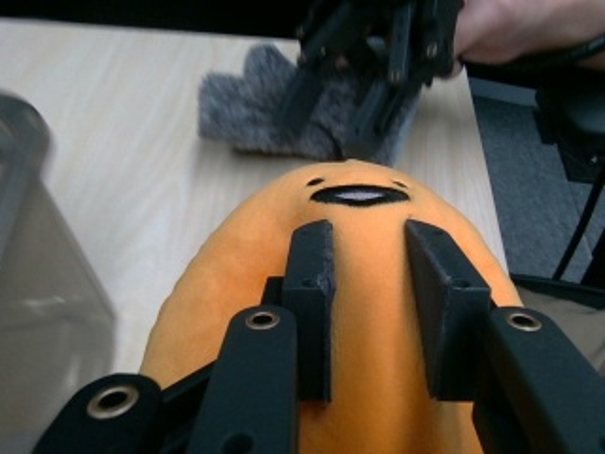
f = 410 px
- depth of point <252, 341>: 2.6 inches
- point <65, 31> depth (from camera): 17.6 inches
- point <99, 335> camera range: 9.2 inches
